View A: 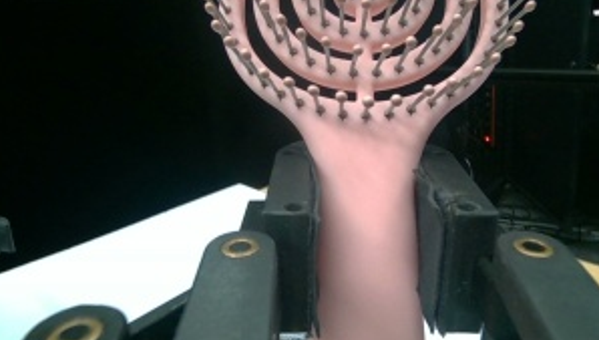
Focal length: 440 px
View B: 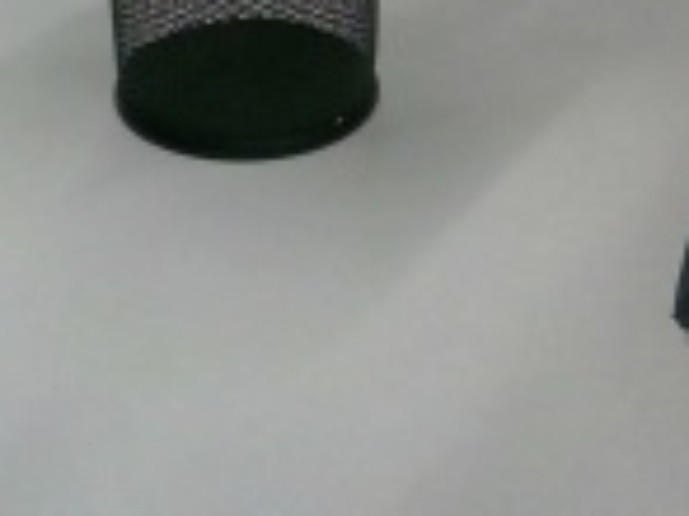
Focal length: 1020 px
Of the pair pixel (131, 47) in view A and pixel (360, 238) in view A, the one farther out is pixel (131, 47) in view A.
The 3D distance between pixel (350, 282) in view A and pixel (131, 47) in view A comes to 42.6 inches.
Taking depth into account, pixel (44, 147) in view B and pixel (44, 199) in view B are 1.1 inches apart.
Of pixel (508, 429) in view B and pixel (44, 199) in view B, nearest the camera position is pixel (508, 429) in view B.
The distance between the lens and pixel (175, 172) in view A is 46.6 inches.
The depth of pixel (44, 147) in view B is 11.7 inches.
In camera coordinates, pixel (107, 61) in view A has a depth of 39.8 inches.
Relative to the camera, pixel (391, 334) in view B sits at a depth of 9.5 inches.
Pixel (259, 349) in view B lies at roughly 9.2 inches from the camera.
